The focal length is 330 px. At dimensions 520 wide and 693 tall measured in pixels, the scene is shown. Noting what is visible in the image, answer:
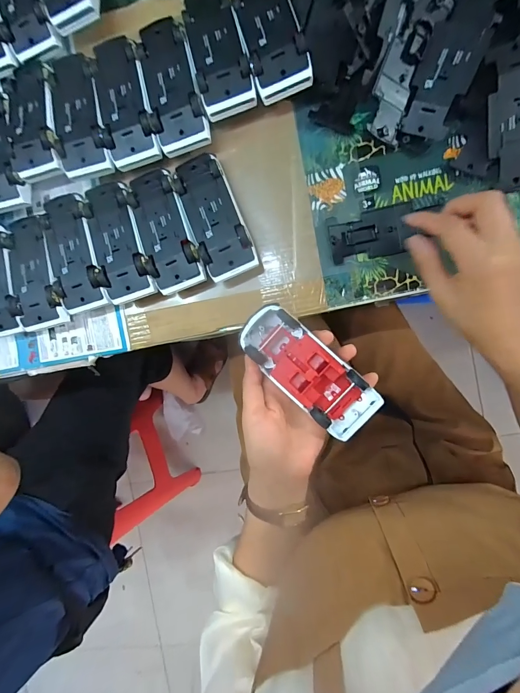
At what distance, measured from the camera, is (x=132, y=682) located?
1.367 meters

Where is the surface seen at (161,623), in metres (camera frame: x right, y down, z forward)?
(-0.361, 1.020, 1.227)

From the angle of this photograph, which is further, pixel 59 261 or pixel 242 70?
pixel 59 261

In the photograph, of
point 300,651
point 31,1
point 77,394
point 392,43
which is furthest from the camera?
point 77,394

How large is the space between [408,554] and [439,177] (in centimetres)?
34.3

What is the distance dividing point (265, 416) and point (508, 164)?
0.327 meters

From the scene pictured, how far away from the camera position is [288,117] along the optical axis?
0.344 metres

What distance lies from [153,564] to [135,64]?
57.29 inches

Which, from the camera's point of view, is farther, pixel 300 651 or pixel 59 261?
pixel 59 261

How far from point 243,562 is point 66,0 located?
58.3cm

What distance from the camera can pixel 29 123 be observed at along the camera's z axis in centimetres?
34.5

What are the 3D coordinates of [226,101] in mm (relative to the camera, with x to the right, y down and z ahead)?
(-32, -236, 320)

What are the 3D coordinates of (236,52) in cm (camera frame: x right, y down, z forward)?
(-2.2, -27.6, 31.3)

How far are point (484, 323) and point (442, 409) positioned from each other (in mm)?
252

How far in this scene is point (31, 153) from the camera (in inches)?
13.62

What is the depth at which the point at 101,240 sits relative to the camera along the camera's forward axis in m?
0.353

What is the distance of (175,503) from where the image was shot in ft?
4.247

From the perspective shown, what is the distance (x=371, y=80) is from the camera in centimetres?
31.1

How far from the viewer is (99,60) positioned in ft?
1.116

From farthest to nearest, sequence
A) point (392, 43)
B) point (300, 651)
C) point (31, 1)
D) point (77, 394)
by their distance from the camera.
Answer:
1. point (77, 394)
2. point (31, 1)
3. point (392, 43)
4. point (300, 651)

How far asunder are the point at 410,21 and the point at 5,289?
480 millimetres

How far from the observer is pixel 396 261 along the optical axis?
34.6 cm

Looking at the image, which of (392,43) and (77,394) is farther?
(77,394)
